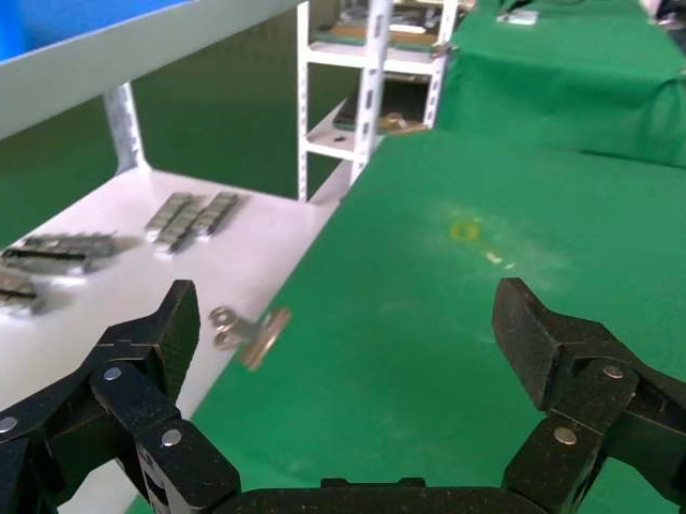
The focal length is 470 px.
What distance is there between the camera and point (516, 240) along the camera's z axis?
1.835ft

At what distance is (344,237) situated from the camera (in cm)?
54.3

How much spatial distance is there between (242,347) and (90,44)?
0.280 meters

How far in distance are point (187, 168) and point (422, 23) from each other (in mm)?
1259

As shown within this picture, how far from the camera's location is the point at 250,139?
8.268 ft

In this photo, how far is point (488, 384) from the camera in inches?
15.72

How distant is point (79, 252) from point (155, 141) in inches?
79.45

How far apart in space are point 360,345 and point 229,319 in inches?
4.81

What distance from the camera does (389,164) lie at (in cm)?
68.5

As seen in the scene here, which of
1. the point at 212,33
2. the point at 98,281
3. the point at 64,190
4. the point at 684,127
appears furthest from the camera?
the point at 64,190

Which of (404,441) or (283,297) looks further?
(283,297)

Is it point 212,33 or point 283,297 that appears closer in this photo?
point 212,33

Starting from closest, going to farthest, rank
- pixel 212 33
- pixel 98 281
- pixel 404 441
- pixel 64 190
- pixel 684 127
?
1. pixel 212 33
2. pixel 404 441
3. pixel 98 281
4. pixel 684 127
5. pixel 64 190

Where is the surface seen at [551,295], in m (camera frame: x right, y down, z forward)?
(0.213, 0.039, 0.492)

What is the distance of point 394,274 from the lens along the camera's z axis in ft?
1.635

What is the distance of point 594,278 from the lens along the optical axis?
1.696 ft

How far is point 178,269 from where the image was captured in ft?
2.135

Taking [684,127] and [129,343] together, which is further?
[684,127]

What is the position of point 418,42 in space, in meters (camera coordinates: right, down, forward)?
(0.252, -0.725, 1.595)

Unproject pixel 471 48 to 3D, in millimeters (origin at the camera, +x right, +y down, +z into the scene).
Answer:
(333, -546, 1247)

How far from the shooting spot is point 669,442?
0.333 feet

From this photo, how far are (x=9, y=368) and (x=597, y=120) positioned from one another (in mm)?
1390

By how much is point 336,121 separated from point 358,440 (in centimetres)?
166.3
